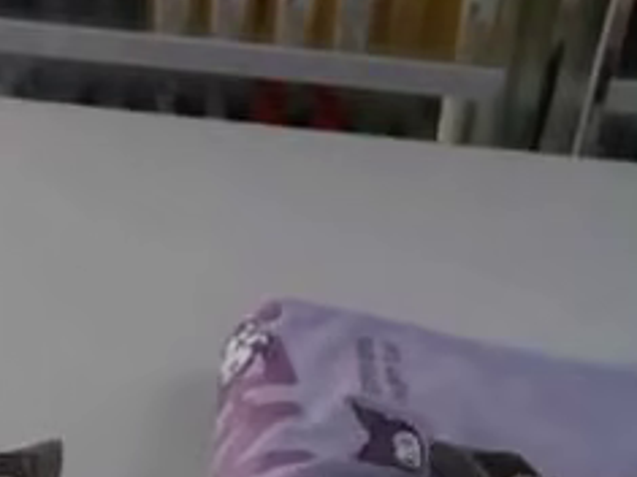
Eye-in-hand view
What distance separates the spot at pixel x=353, y=185 from the camera in centimeters? Answer in JSON.
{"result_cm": 49.7}
Are the camera and the spot at pixel x=90, y=69 separated by more than 58 cm? Answer in JSON.
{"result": true}
Could you estimate how far the spot at pixel x=294, y=109 is from the camera in centimeters? Answer in JSON.
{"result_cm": 124.4}
what is distance of the spot at pixel x=223, y=60 to the camera
[centimeters] Answer in JSON.
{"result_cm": 105.7}
Are the camera and the spot at pixel x=456, y=74 separated by more than 200 cm? Answer in JSON.
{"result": false}
Which is nearer to us in this shot, the spot at pixel x=540, y=112 or the spot at pixel x=551, y=220? Answer in JSON.
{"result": "spot at pixel x=551, y=220"}
How far is the spot at pixel x=90, y=69 located from the spot at pixel x=456, y=74 in centimeters? Answer in JSON.
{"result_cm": 57.4}
